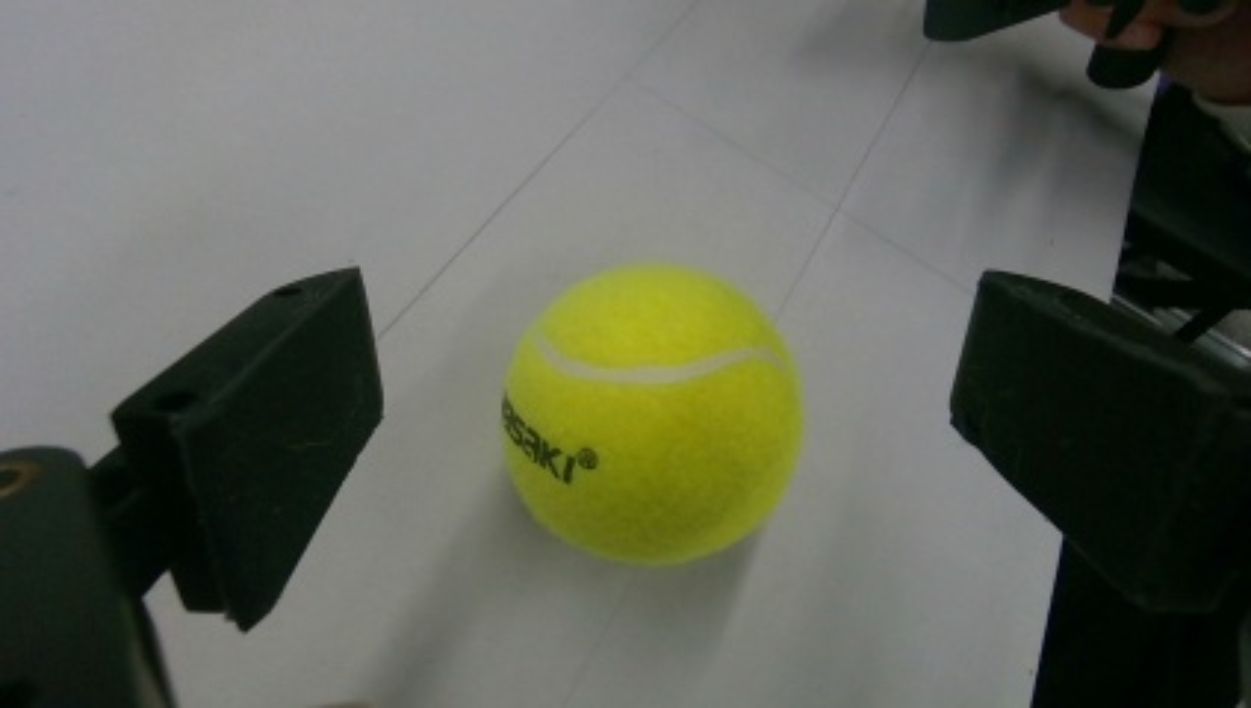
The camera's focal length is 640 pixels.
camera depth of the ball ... 12 cm.
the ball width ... 6 cm.
